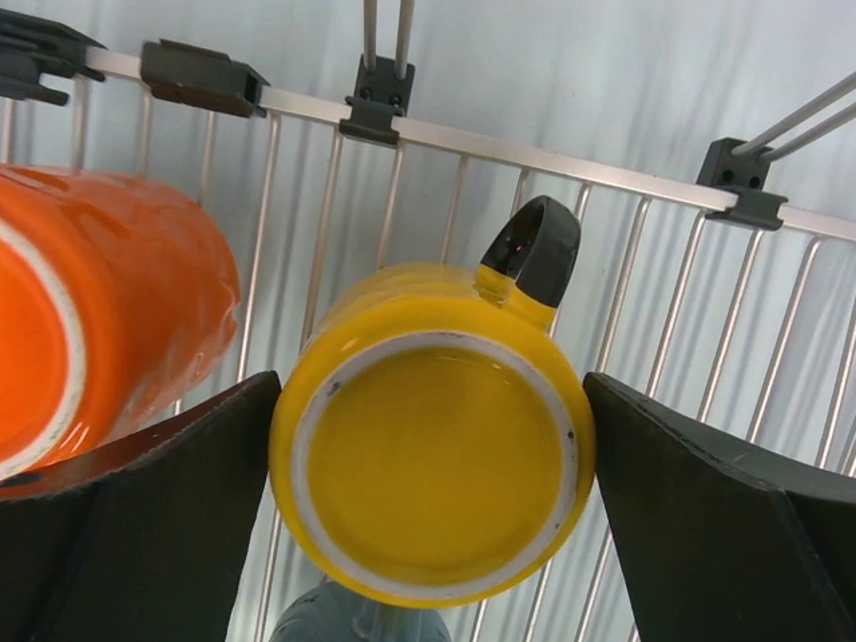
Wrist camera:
If the post @ (x=404, y=40) and the orange mug @ (x=94, y=308) were both pushed rightward across the camera's view, which of the orange mug @ (x=94, y=308) or the post @ (x=404, y=40) would be in the lead?
a. the post b. the orange mug
Answer:
a
Suppose the post @ (x=404, y=40) gets packed so it sits right over the orange mug @ (x=94, y=308). In the photo, does the post @ (x=404, y=40) move left or right?
a. right b. left
Answer:
b
Scanning the photo from top to bottom, which of the yellow mug @ (x=435, y=463) or the post @ (x=404, y=40) would you reach last?
a. the post b. the yellow mug
Answer:
b
